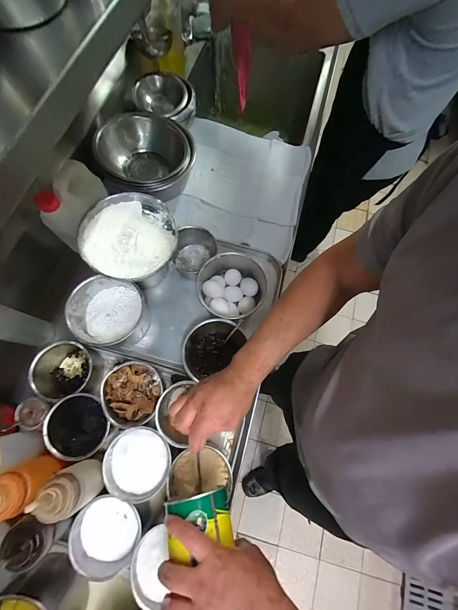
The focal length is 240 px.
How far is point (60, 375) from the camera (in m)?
0.47
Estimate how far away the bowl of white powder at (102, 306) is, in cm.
56.3
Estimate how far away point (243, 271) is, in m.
0.55
